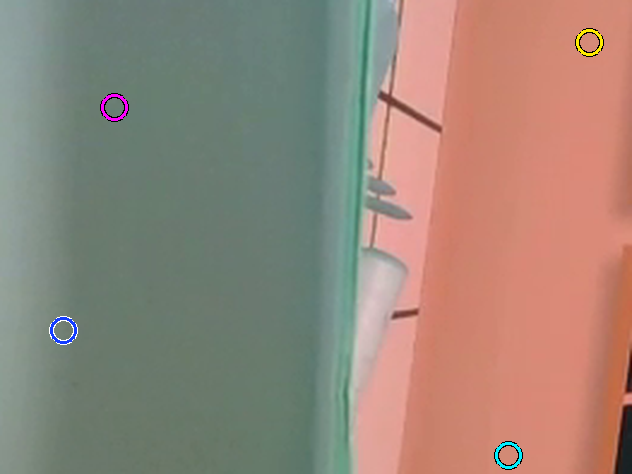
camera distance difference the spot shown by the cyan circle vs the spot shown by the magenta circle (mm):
422
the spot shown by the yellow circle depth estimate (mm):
533
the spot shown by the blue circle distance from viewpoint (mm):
126
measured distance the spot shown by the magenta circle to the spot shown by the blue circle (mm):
31
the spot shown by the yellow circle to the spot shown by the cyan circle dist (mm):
236
